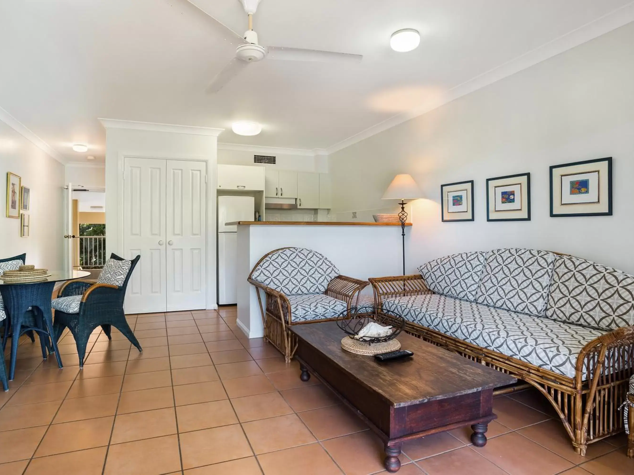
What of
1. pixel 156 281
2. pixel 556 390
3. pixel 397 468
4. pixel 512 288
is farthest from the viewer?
pixel 156 281

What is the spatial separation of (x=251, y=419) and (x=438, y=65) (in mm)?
3003

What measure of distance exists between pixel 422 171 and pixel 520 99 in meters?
1.26

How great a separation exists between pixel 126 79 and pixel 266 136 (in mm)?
2318

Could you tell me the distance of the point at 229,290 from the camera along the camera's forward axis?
5491 mm

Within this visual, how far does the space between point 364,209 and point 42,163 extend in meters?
5.04

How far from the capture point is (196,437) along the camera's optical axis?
1.96 m

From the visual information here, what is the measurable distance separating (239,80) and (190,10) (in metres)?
1.11

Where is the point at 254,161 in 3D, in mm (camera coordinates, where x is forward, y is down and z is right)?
(6151, -1233, -1010)

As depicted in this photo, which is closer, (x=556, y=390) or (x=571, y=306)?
(x=556, y=390)

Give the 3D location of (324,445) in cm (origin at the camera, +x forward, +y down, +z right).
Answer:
(191, 103, 4)

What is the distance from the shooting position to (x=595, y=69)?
8.79ft

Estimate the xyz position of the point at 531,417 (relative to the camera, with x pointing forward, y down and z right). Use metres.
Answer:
(2.24, 1.03, 1.23)

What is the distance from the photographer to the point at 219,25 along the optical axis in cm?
250

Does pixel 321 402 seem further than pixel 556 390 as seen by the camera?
Yes

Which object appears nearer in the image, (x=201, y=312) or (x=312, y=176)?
(x=201, y=312)

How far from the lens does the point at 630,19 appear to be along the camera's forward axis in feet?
8.13

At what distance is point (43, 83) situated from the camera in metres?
3.41

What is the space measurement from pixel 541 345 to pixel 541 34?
2.16 metres

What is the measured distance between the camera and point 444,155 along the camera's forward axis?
12.9 ft

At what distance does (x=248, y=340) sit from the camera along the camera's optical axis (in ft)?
12.2

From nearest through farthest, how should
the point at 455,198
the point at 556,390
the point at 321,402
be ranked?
the point at 556,390 < the point at 321,402 < the point at 455,198

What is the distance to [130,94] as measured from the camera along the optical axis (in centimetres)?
374
